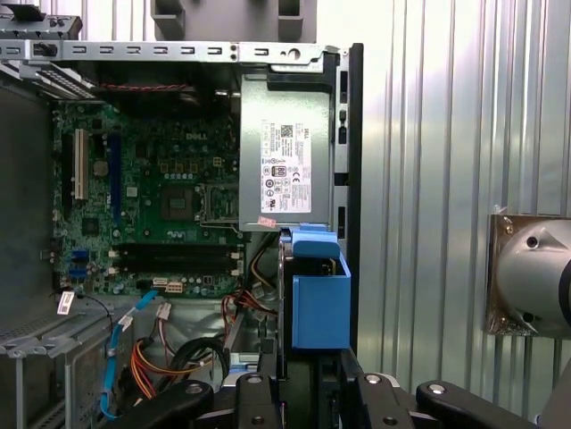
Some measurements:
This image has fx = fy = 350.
pixel (136, 20) camera distance:
45cm
the PSU near (285, 152) distance from lens:
30cm
the PSU near (285, 152) / pixel (405, 309) distance:
29cm
camera proximity pixel (219, 382) vs pixel (387, 327):
pixel (219, 382)
distance from camera to pixel (405, 309):
47cm
pixel (473, 375) ↔ pixel (136, 20) distance:
65cm
measured depth of pixel (125, 194):
44cm
